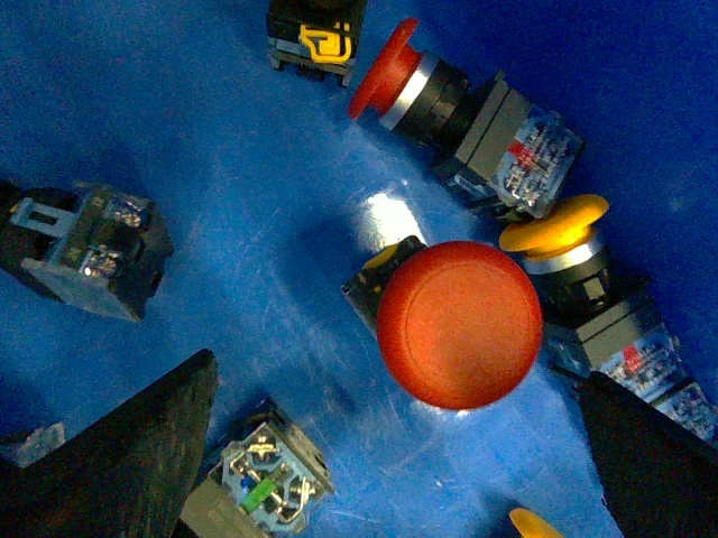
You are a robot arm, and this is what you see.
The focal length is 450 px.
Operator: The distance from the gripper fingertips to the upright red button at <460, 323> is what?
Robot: approximately 2.0cm
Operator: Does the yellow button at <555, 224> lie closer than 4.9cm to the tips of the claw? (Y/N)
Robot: N
